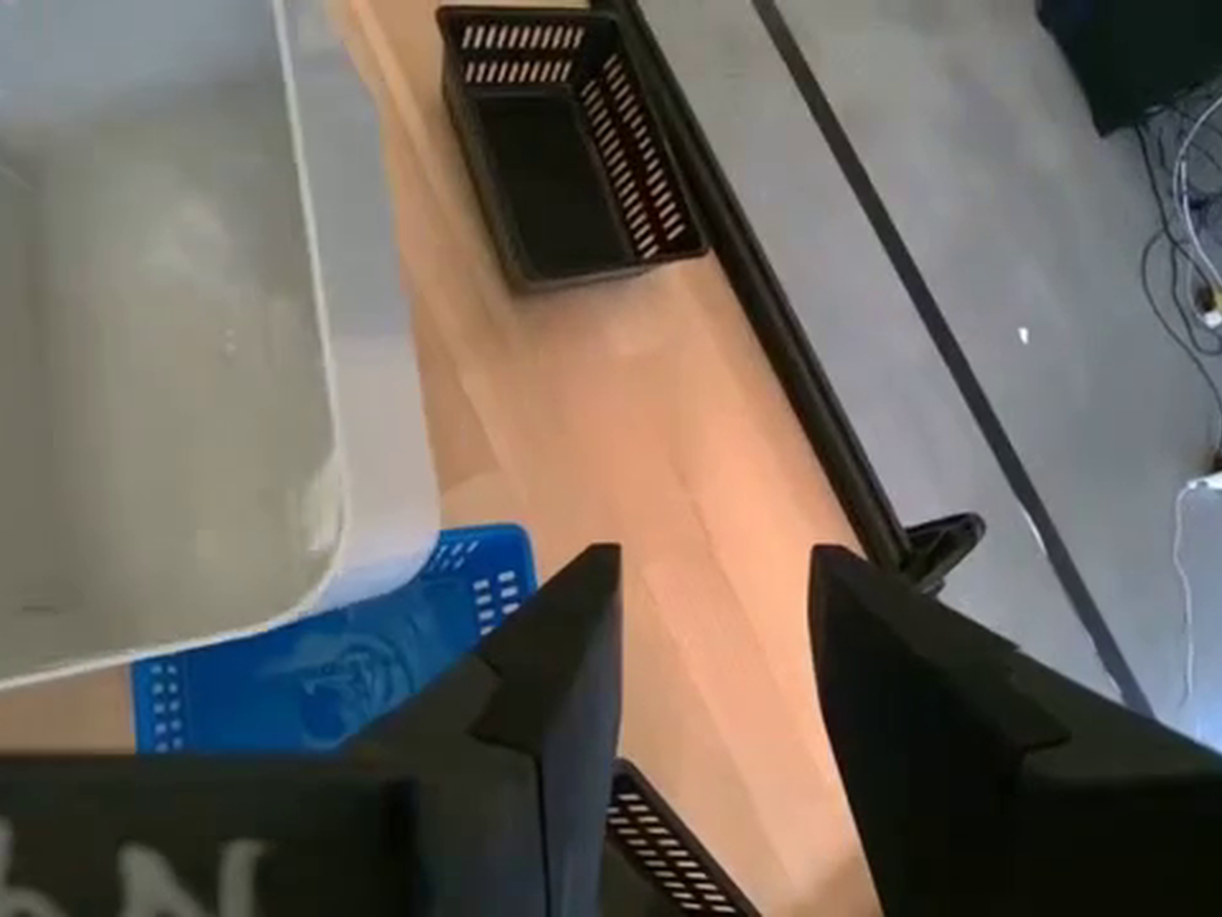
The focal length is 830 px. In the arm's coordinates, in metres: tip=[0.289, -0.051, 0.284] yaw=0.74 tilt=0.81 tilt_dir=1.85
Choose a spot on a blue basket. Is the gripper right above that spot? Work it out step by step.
Blue basket: pixel (332, 668)
Spot straight below the gripper: (367, 706)
Error right in the picture: about -0.018 m
Error up in the picture: about 0.015 m
Picture right, in the arm's axes = (cos(yaw), sin(yaw)) = (cos(0.74), sin(0.74)) = (0.738, 0.674)
Picture up, in the arm's axes = (-sin(yaw), cos(yaw)) = (-0.674, 0.738)
Move = error right * picture right + error up * picture up = -0.018 * (0.738, 0.674) + 0.015 * (-0.674, 0.738) = (-0.023, -0.001) m
Target = tip + move = (0.289, -0.051) + (-0.023, -0.001) = (0.266, -0.052) m
Length of the move = sqrt((-0.023)^2 + (-0.001)^2) = 0.023 m
Lined up (within 0.02 m)? 0.023 >= 0.02, so no
